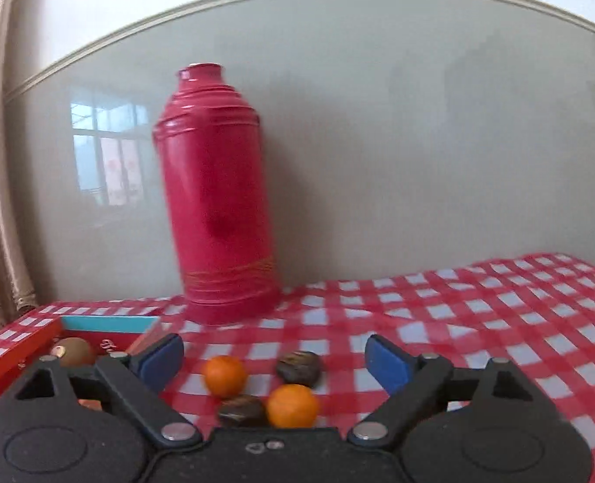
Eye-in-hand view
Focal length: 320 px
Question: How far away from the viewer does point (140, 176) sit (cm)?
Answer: The camera is 56.0 centimetres from point (140, 176).

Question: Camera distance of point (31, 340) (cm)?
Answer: Around 28.2 centimetres.

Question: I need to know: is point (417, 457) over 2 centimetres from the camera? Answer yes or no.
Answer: Yes

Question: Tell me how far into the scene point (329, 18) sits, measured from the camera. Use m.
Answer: It's roughly 0.482 metres from the lens.

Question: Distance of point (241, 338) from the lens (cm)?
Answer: About 38.7 centimetres from the camera.

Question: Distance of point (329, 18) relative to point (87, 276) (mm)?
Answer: The distance is about 719 millimetres.

